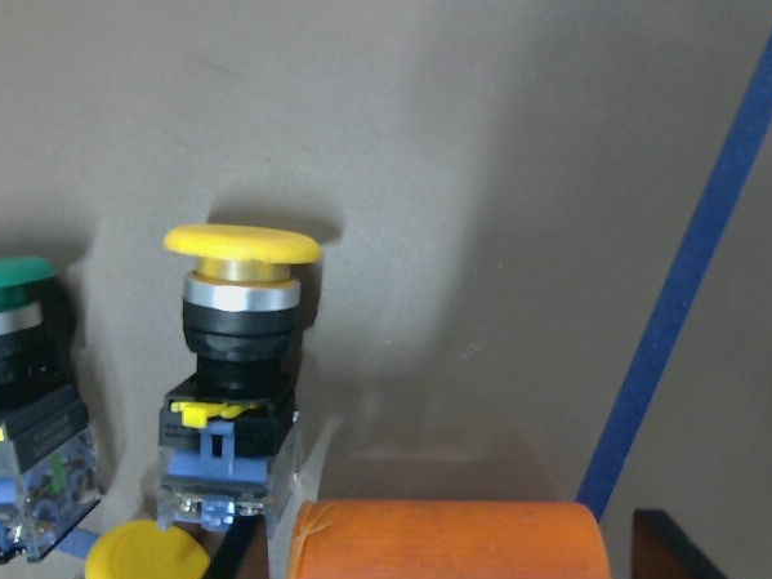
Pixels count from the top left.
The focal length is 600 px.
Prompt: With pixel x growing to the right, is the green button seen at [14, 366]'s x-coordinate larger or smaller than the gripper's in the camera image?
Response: Smaller.

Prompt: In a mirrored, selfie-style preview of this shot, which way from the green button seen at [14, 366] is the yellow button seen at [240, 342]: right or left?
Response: Left.

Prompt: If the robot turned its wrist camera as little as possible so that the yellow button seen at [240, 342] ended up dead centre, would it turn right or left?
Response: Left.

